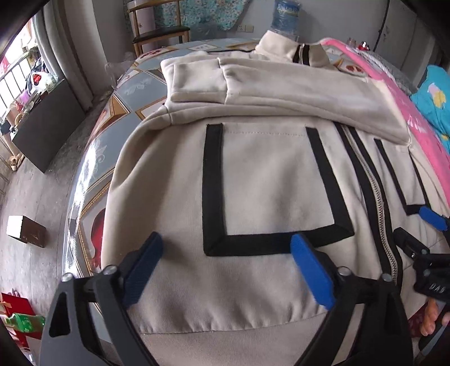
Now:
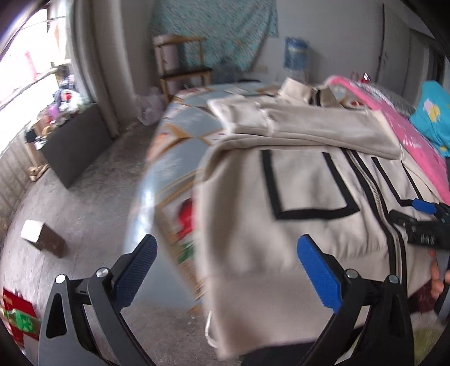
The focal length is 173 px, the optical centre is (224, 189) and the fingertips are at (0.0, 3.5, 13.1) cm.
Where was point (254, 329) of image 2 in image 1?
out of view
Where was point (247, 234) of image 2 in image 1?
[163, 278]
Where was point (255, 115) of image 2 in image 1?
[211, 74]
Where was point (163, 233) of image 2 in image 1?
[83, 254]
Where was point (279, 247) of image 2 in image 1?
[207, 301]
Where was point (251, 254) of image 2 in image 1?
[165, 309]
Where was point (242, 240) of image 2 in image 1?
[154, 287]
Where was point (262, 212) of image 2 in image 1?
[190, 239]
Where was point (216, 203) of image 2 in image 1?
[122, 226]
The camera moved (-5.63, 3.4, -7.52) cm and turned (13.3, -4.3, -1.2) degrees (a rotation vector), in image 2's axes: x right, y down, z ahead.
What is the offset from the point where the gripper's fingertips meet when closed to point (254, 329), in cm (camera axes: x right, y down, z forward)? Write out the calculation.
Match in image 1: out of view, so can't triangulate
Estimated depth ≈ 10.3 cm
Right of the camera ≈ 2.4 cm
Down from the camera ≈ 11.1 cm
From the fingertips = (right, down, depth) − fingertips = (2.4, 11.1, 10.3) − (0.0, 3.5, 13.1) = (2.4, 7.6, -2.8) cm
Would the fingertips close on that exact spot? no
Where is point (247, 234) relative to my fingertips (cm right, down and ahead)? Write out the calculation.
Match in image 1: (163, 278)
Lens distortion: too large to triangulate
Estimated depth ≈ 15.8 cm
Right of the camera = (x − centre x) × depth ÷ focal length = (247 − 224) × 15.8 ÷ 173 = 2.1 cm
Down from the camera = (y − centre y) × depth ÷ focal length = (234 − 189) × 15.8 ÷ 173 = 4.1 cm
From the fingertips = (right, down, depth) − fingertips = (2.1, 4.1, 15.8) − (0.0, 3.5, 13.1) = (2.1, 0.6, 2.7) cm
Would the fingertips close on that exact spot? no
